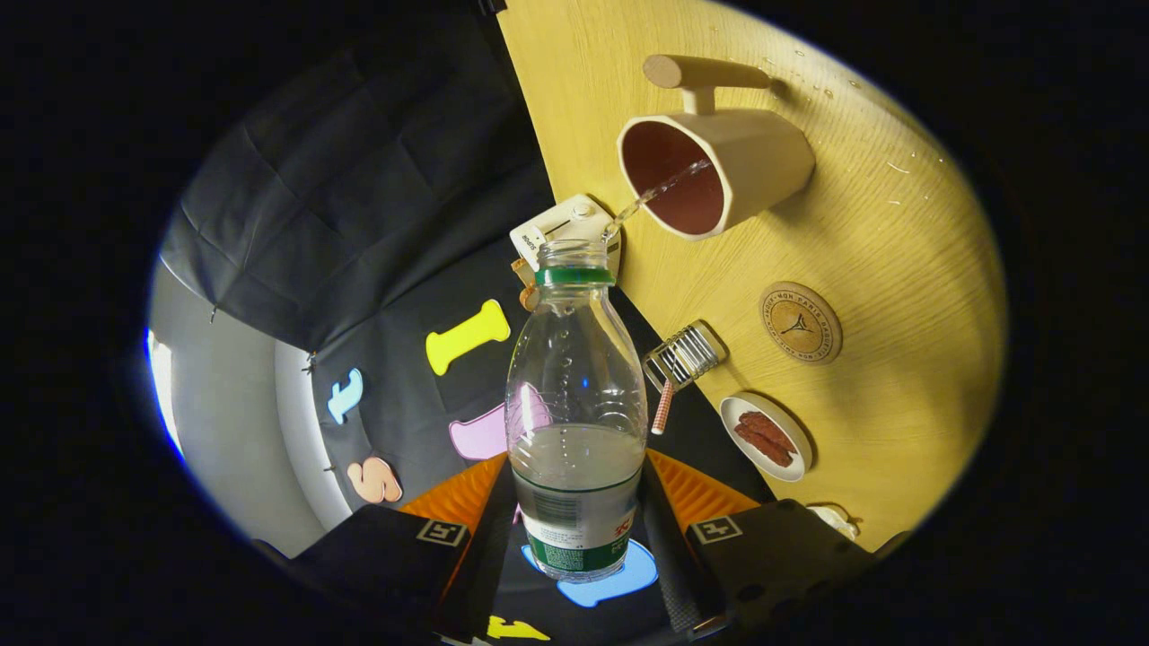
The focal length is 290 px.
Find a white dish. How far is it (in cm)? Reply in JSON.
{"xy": [743, 402], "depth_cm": 36.1}
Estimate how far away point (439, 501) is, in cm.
8.5
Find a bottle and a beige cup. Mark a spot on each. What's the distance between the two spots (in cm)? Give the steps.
Bottle: at (576, 388), depth ≈ 10.3 cm
Beige cup: at (751, 144), depth ≈ 8.3 cm
Gap in the image plane ≈ 13.7 cm
Depth gap = 10.3 - 8.3 = 2.0 cm
Total distance = sqrt(gap in the image plane^2 + depth gap^2) = sqrt(13.7^2 + 2.0^2) = 13.8 cm
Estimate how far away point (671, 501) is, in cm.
8.9
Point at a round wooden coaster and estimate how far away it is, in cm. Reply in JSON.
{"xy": [800, 319], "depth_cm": 21.5}
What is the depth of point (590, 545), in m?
0.100
